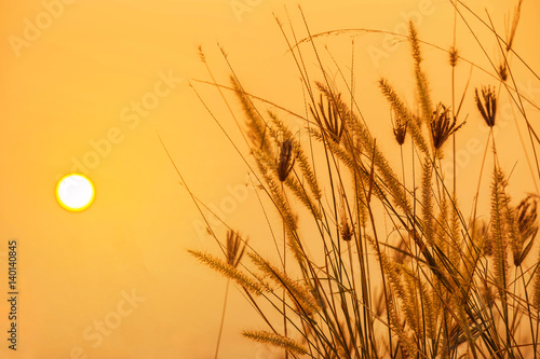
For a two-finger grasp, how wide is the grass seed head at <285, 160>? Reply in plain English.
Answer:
2 centimetres wide.
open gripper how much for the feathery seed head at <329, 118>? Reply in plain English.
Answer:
Around 3 centimetres across.
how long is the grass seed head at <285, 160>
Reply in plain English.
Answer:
Best guess, 5 centimetres.
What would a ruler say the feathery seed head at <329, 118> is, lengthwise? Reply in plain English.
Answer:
It comes to about 7 centimetres.
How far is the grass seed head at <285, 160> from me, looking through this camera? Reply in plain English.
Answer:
Estimated at 118 centimetres.
